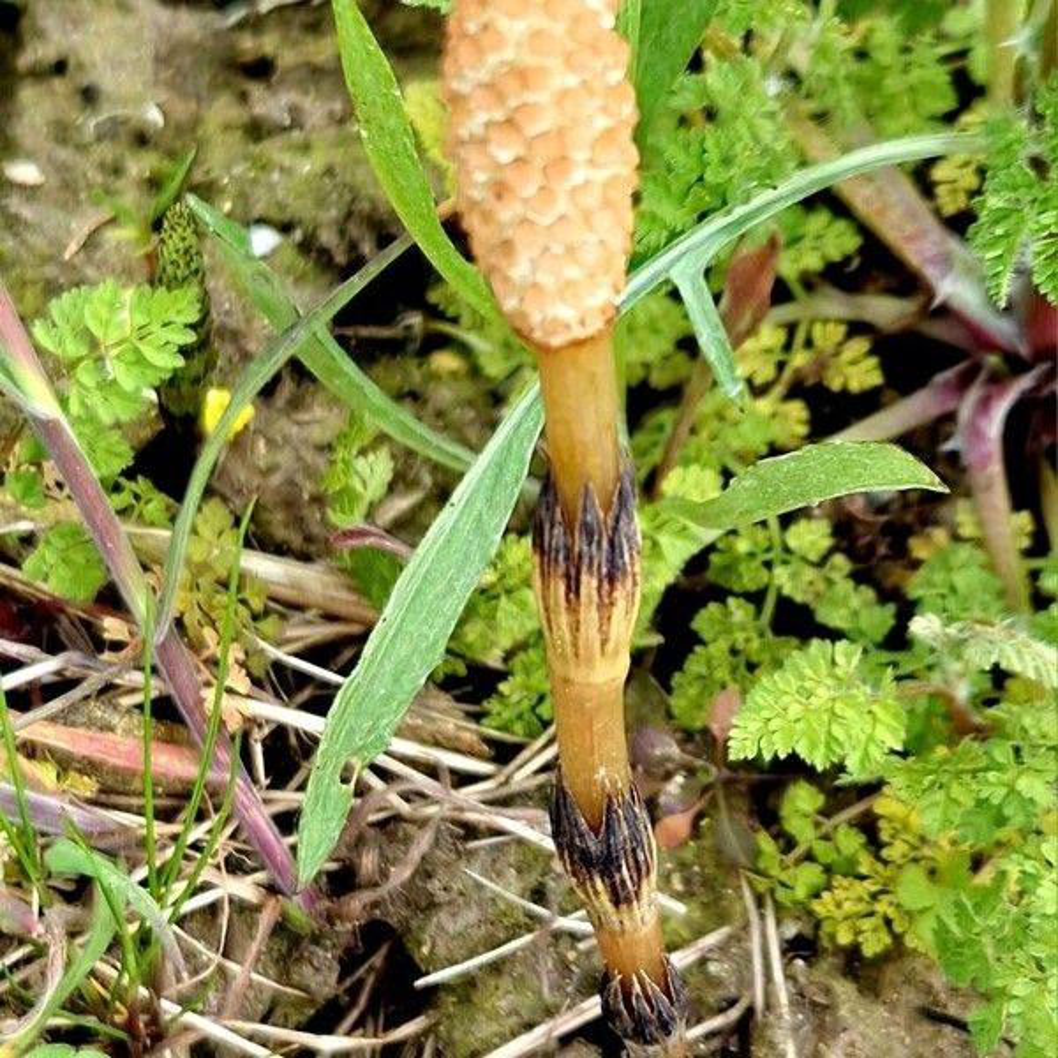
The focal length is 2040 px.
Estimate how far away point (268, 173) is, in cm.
33.5
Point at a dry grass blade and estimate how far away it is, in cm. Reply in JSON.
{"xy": [595, 1005], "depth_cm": 29.3}
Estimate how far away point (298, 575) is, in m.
0.316
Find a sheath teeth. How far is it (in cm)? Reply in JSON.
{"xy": [588, 581], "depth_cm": 20.5}
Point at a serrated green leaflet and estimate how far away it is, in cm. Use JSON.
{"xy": [415, 626], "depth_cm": 24.7}
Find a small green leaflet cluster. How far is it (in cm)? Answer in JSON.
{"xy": [104, 408], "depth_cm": 26.9}
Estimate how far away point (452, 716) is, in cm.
31.3
